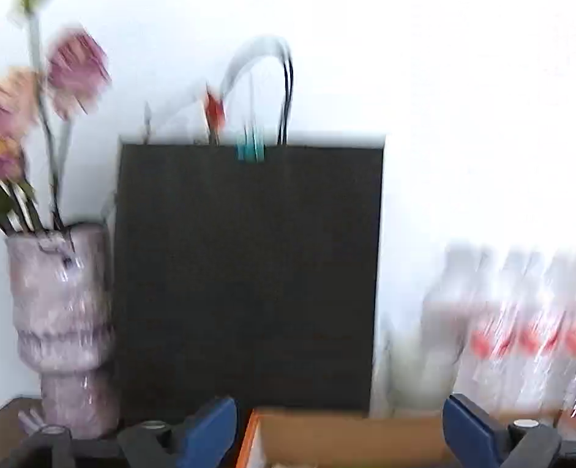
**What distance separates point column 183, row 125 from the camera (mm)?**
451 millimeters from the camera.

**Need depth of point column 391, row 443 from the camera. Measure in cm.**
About 39.8 centimeters from the camera.

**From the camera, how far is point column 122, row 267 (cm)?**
Point column 122, row 267 sits about 41.2 centimeters away.

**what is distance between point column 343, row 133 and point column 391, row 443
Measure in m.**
About 0.329 meters, straight-line.

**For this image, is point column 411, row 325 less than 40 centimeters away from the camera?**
No

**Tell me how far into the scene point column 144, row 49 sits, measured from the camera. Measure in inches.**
The camera is 19.5 inches from point column 144, row 49.

